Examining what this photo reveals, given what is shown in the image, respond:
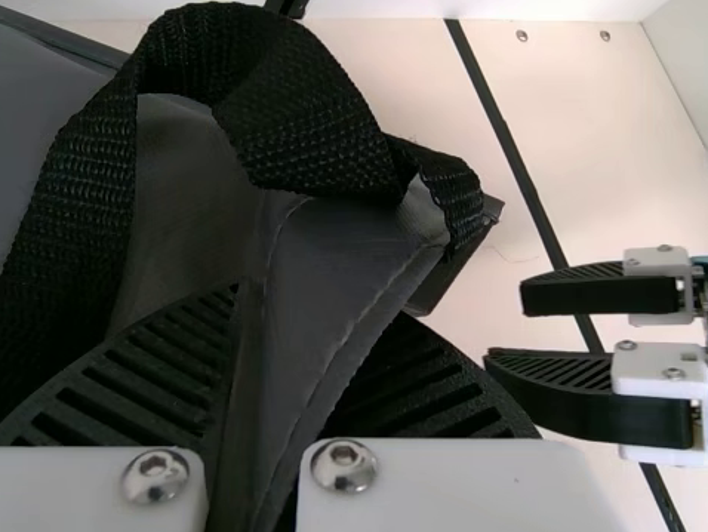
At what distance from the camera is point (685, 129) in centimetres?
67.2

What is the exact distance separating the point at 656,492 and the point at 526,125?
0.334 metres

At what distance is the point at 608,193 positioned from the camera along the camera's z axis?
0.574 m

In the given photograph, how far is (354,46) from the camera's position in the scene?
485mm

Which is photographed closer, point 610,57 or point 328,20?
point 328,20

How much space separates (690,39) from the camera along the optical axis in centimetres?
66.5

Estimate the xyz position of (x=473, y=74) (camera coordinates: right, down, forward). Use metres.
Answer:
(0.112, -0.181, 0.545)

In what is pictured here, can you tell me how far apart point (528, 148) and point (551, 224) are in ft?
0.249

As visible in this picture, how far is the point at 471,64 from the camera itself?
0.548 meters

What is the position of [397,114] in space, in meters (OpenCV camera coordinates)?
(0.036, -0.127, 0.484)

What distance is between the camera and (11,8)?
35.7cm

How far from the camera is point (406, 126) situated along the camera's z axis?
1.592 feet

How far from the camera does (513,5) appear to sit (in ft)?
1.876

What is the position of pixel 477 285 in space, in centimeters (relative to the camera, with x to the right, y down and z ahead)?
(9.8, 1.5, 46.8)

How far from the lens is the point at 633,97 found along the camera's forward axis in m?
0.648

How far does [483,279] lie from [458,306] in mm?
37

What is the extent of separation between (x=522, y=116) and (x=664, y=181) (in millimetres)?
187

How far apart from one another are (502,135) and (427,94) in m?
0.084

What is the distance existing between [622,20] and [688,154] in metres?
0.178
